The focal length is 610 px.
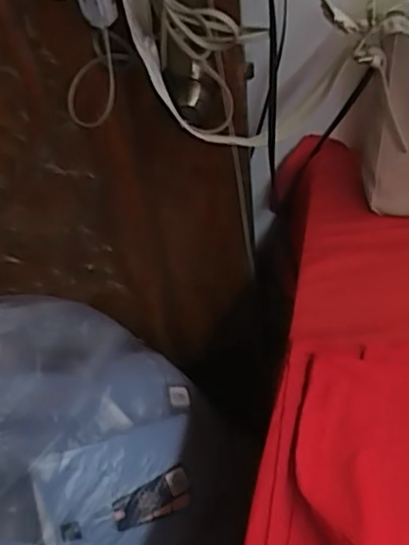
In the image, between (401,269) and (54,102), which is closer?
(401,269)

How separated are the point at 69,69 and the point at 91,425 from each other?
0.44 m

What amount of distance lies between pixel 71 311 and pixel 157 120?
1.071 ft

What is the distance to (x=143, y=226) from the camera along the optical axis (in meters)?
0.92

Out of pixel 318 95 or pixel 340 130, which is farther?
pixel 340 130

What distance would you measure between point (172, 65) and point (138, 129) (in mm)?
134

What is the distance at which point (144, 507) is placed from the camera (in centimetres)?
84.0

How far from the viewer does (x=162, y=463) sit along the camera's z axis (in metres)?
0.87

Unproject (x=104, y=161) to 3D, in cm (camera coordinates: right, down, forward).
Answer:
(-12.5, -13.8, 83.5)

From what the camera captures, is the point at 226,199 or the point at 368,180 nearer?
the point at 368,180

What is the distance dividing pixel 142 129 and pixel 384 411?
1.483ft

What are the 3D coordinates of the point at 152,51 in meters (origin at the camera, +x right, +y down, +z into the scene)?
(-0.048, -0.210, 0.643)

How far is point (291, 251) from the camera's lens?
0.92 metres

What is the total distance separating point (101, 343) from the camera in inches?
36.39

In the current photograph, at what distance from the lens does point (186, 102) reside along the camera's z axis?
0.70 m

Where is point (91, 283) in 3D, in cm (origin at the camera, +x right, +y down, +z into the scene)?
(-17.6, 2.1, 100.0)

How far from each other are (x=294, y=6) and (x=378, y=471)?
1.743 ft

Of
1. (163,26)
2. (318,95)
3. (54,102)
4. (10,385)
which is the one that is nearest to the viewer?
(163,26)

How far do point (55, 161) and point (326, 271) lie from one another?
38.4 cm

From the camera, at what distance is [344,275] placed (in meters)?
0.69

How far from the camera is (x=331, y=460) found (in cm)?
51.0

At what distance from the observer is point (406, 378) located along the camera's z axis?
56.6 cm

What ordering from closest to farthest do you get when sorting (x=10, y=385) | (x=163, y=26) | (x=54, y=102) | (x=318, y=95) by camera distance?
(x=163, y=26) < (x=318, y=95) < (x=54, y=102) < (x=10, y=385)
